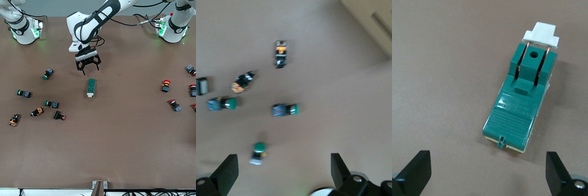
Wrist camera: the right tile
<question>Would the load switch located at (522, 98) go between two walls 10 cm apart?</question>
<answer>Yes</answer>
<question>depth of the load switch located at (522, 98)</question>
<answer>20.2 cm from the camera.</answer>
<question>How long is the load switch located at (522, 98) at its longest point?</question>
<answer>Maybe 14.3 cm.</answer>
